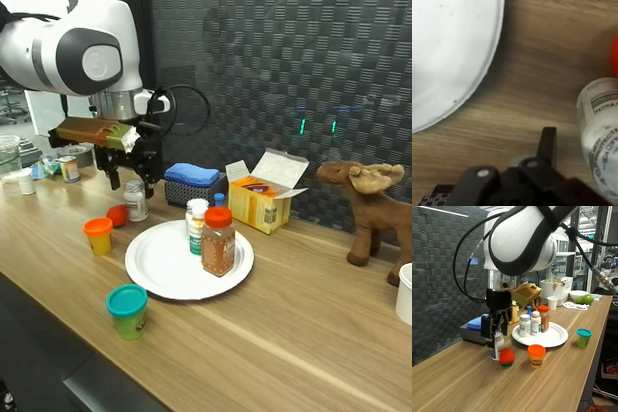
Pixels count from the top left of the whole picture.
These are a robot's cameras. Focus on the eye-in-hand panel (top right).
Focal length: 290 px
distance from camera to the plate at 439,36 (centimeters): 20.4
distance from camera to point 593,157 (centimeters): 14.1
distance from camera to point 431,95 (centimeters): 20.7
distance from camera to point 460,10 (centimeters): 19.1
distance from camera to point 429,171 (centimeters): 25.5
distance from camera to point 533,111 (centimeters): 22.1
